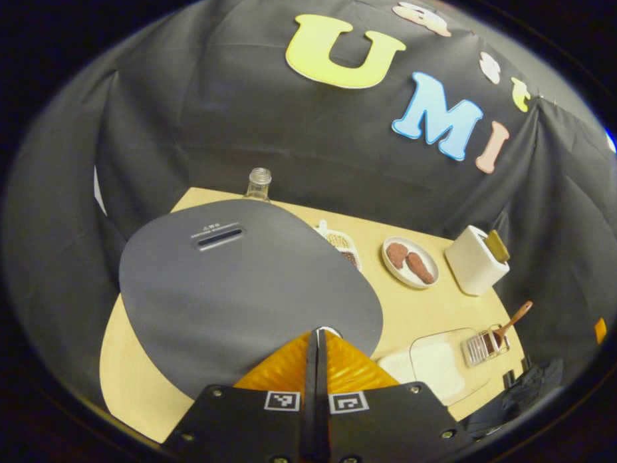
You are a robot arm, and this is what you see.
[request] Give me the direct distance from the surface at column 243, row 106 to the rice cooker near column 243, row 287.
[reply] 54.3 centimetres
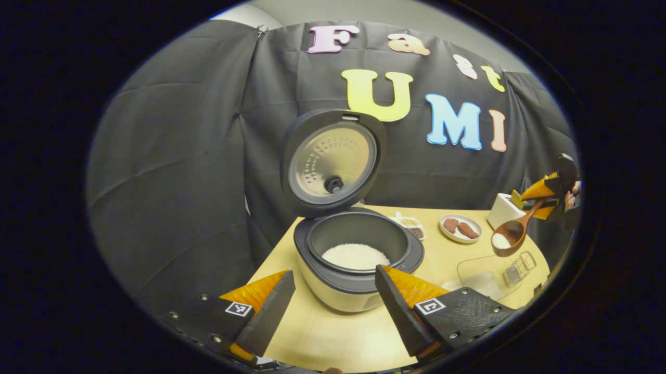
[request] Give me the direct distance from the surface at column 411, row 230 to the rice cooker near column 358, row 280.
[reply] 42.8 centimetres
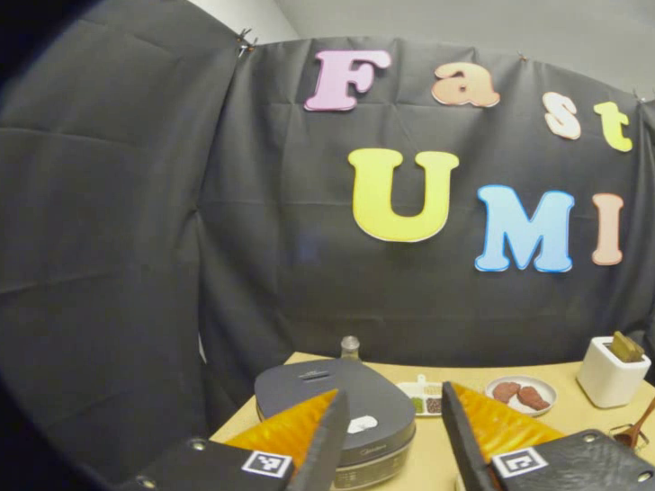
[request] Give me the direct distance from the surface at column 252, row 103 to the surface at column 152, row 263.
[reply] 71.2 centimetres
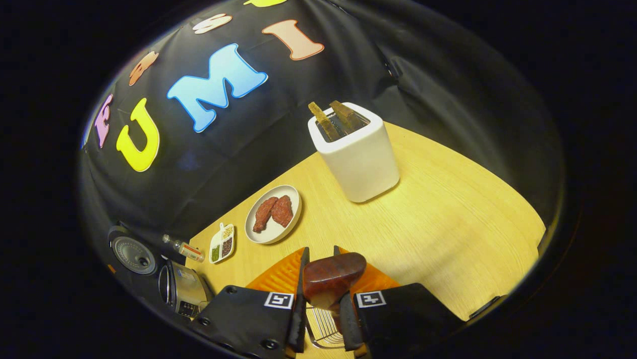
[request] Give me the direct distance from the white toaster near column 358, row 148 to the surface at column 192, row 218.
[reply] 81.1 centimetres
